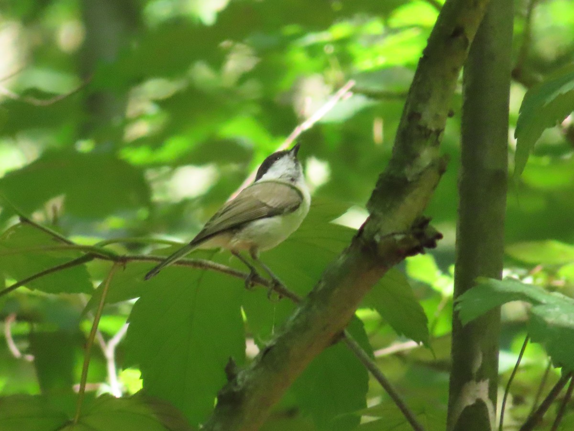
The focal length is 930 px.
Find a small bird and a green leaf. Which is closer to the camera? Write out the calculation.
Small bird: pixel (256, 215), depth ~ 56.7 cm
Green leaf: pixel (186, 337), depth ~ 45.3 cm
Comparison: 45.3 < 56.7
Answer: green leaf
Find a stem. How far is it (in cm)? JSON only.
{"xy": [91, 344], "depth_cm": 41.8}
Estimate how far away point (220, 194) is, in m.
0.79
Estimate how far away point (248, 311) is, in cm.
47.1
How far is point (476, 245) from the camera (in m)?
0.41
